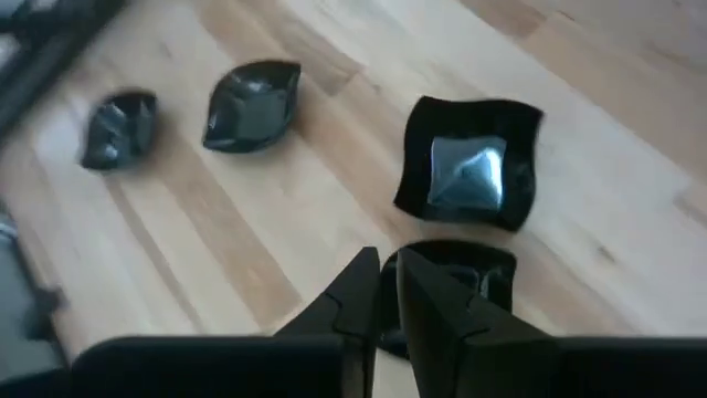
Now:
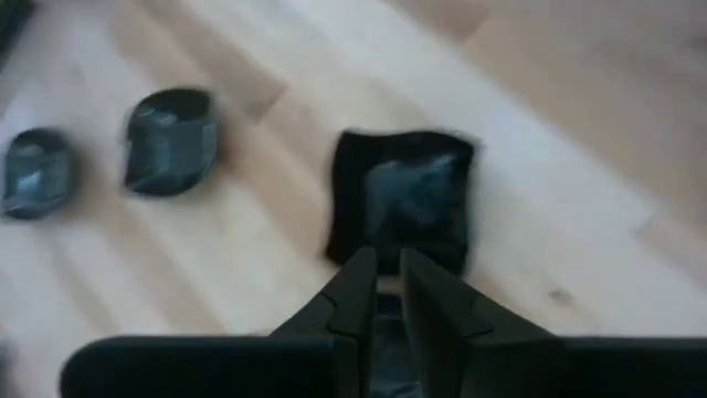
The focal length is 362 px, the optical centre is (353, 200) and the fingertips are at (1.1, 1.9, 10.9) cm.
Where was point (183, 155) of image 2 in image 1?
[262, 119]
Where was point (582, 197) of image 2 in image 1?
[625, 169]
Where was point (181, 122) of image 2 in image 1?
[267, 89]
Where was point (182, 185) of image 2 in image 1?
[257, 145]
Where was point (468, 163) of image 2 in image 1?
[535, 128]
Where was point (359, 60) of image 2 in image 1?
[431, 48]
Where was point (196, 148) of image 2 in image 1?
[275, 113]
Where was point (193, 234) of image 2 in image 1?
[262, 190]
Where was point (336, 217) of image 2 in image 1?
[404, 175]
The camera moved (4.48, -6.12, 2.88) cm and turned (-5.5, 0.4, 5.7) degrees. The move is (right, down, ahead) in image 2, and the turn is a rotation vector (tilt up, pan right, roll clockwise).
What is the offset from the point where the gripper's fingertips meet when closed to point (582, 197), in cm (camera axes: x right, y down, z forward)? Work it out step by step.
Same point in image 1: (625, 169)
Lens distortion: small
Without the rotation = (625, 169) rotated by (5.5, -0.4, -5.7) degrees = (619, 107)
Disparity in y = 107 − 197 = -90 px
Pixels from centre = 107 − 200 = -93 px
Depth = (focal length × move down − pixels from centre × move ahead) ÷ disparity = (362 × (-6.12) − (-93) × 2.88) ÷ (-90) = (-2215.44 − (-267.84)) ÷ (-90) = -1947.6 ÷ (-90) = 21.6 cm
Right of the camera = (x − centre x) × depth ÷ focal length = (582 − 353) × 21.6 ÷ 362 = 13.7 cm
Down from the camera = (y − centre y) × depth ÷ focal length = (197 − 200) × 21.6 ÷ 362 = -0.2 cm
Offset = (right, down, depth) − fingertips = (13.7, -0.2, 21.6) − (1.1, 1.9, 10.9) = (12.6, -2.1, 10.7) cm
Would the fingertips close on that exact spot? no
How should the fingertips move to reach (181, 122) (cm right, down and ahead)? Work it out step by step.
Same point in image 1: (267, 89)
Lens distortion: small
Without the rotation = (267, 89) rotated by (5.5, -0.4, -5.7) degrees = (249, 59)
Disparity in x = 249 − 181 = 68 px
Pixels from centre = 249 − 353 = -104 px
Depth = (focal length × move right − pixels from centre × move ahead) ÷ disparity = (362 × 4.48 − (-104) × 2.88) ÷ 68 = (1621.76 − (-299.52)) ÷ 68 = 1921.28 ÷ 68 = 28.3 cm
Right of the camera = (x − centre x) × depth ÷ focal length = (181 − 353) × 28.3 ÷ 362 = -13.4 cm
Down from the camera = (y − centre y) × depth ÷ focal length = (122 − 200) × 28.3 ÷ 362 = -6.1 cm
Offset = (right, down, depth) − fingertips = (-13.4, -6.1, 28.3) − (1.1, 1.9, 10.9) = (-14.5, -8.0, 17.4) cm
Would the fingertips close on that exact spot? no
